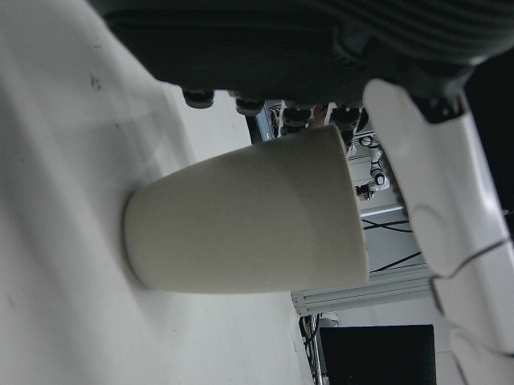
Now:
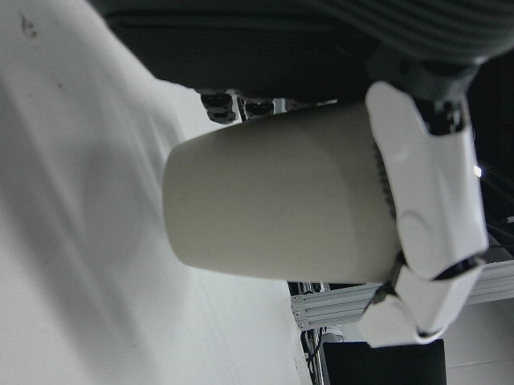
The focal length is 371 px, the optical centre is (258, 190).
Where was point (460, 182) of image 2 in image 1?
moved
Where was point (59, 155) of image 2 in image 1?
[121, 184]
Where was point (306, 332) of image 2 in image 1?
[304, 318]
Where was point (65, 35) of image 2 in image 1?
[117, 81]
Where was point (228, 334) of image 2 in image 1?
[240, 321]
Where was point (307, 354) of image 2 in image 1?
[304, 338]
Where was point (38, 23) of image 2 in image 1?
[101, 78]
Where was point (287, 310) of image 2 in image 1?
[288, 297]
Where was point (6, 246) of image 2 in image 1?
[95, 260]
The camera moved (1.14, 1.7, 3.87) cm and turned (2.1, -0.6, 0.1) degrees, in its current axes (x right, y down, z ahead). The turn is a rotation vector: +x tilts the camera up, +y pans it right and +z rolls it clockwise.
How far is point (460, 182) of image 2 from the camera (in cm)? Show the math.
In image 1: it moved, so can't triangulate
Depth by eye ≈ 7.3 cm
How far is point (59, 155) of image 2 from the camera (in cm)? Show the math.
In image 1: (121, 184)
Lens distortion: small
With the camera's turn undone = (121, 184) rotated by (-2.1, 0.6, -0.1) degrees = (125, 198)
Disparity in x = 125 - 59 = 66 px
Pixels from centre = 125 - 258 = -133 px
Depth = (focal length × move right - pixels from centre × move ahead) / disparity = (371 × 1.14 - (-133) × 3.87) / 66 = (422.94 - (-514.71)) / 66 = 937.65 / 66 = 14.2 cm
